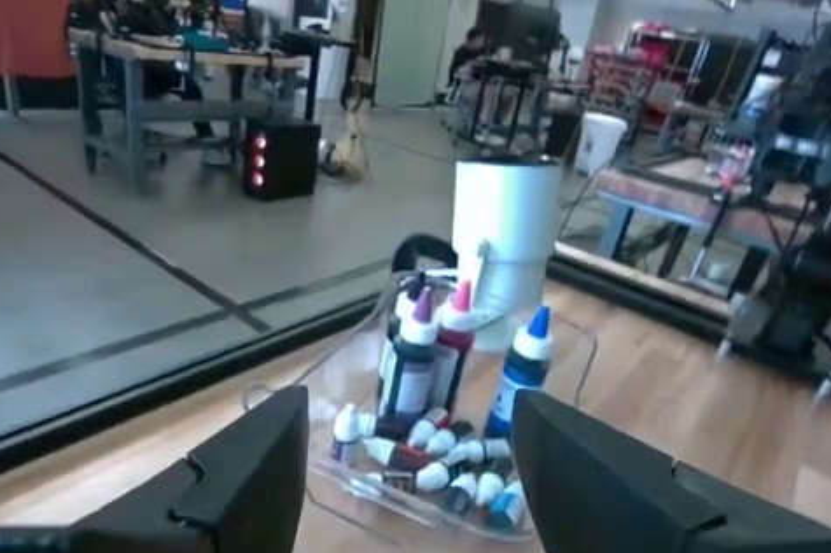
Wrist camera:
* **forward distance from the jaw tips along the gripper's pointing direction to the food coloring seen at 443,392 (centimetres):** 33
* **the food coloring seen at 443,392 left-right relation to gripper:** right
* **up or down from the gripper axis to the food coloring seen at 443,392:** down
